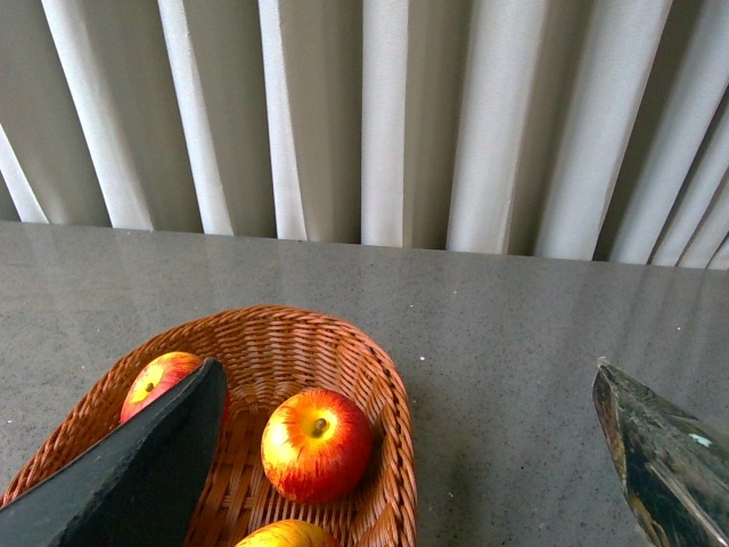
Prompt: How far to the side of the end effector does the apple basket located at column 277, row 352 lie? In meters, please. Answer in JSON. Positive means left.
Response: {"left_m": 0.088}

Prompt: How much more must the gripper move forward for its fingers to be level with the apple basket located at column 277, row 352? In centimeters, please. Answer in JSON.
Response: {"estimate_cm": 25.0}

